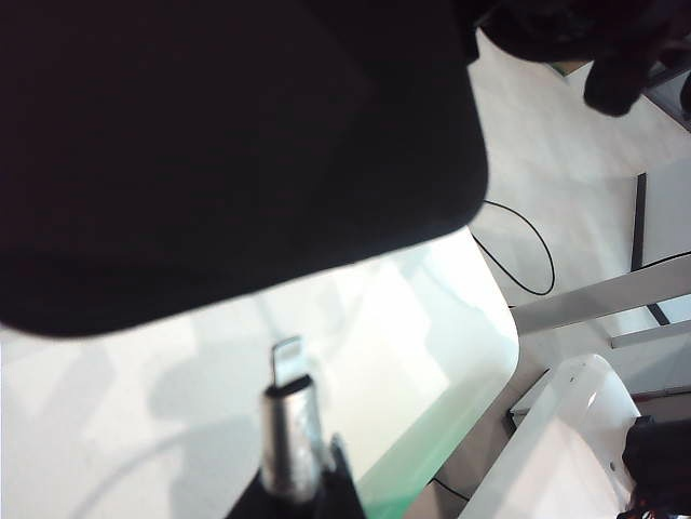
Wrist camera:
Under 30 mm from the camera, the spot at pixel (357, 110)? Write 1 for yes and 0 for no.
0
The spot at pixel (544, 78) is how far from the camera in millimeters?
2738 mm.
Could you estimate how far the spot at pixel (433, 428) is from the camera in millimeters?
332 mm.
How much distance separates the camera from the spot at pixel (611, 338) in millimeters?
2068 mm.
